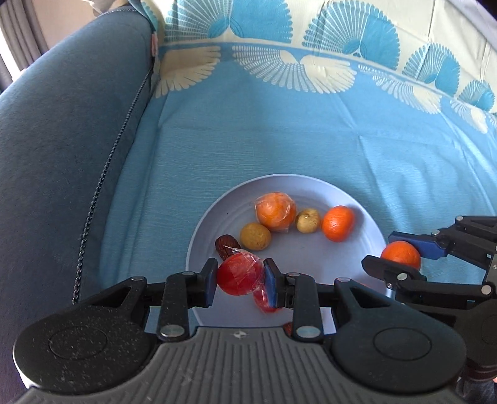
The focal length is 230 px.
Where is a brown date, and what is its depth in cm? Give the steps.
Position in the image: (227, 245)
Endpoints: (217, 252), (235, 239)
Span in pixels = √((235 − 217)² + (252 − 239)²) = 22 px
Actual span ≈ 2.0 cm
Depth = focal length × actual span / span in pixels = 230 × 2.0 / 22 = 20.9 cm
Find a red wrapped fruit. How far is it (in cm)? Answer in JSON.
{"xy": [239, 275], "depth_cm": 13.3}
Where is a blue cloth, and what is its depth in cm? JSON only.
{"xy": [280, 130], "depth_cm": 30.9}
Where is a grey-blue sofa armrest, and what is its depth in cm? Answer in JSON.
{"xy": [68, 149], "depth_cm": 16.9}
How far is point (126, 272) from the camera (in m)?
0.194
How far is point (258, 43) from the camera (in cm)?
39.2
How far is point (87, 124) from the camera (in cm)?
19.4
